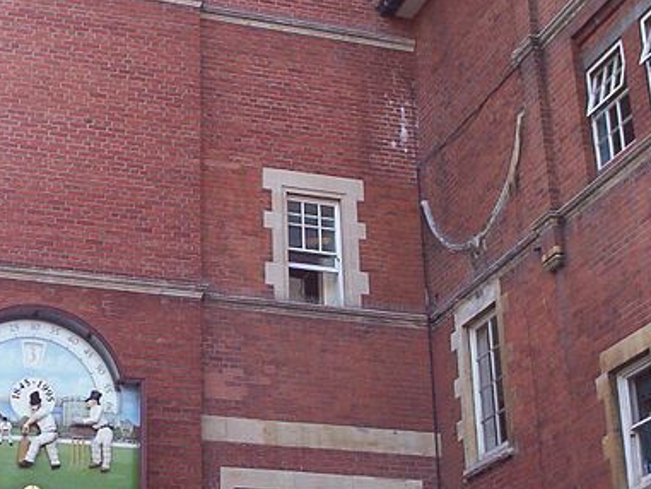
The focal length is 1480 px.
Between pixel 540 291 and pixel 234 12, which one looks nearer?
pixel 540 291

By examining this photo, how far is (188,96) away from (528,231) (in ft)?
16.5

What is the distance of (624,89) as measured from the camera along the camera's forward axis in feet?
54.3

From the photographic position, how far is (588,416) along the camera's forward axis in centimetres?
1584

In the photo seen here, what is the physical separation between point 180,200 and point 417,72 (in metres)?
4.42

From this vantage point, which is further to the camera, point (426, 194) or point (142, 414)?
point (426, 194)

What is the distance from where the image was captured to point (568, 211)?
55.1ft

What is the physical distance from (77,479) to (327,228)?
5.25m

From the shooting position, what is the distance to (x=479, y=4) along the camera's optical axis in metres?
19.8

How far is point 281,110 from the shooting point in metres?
20.4

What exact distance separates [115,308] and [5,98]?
3.09 m

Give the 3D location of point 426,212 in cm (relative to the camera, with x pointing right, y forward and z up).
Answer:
(135, 2022, 42)

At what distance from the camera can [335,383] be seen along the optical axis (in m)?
18.9

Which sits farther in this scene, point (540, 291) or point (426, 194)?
point (426, 194)

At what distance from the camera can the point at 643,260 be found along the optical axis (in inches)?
604

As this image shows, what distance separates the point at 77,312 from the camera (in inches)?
704

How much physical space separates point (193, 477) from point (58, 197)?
3909 millimetres

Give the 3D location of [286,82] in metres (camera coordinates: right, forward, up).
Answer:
(-0.55, 20.58, 2.22)

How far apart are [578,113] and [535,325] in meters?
2.44

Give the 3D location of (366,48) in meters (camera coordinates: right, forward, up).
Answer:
(0.57, 21.33, 2.78)

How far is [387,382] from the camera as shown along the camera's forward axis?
19.2m
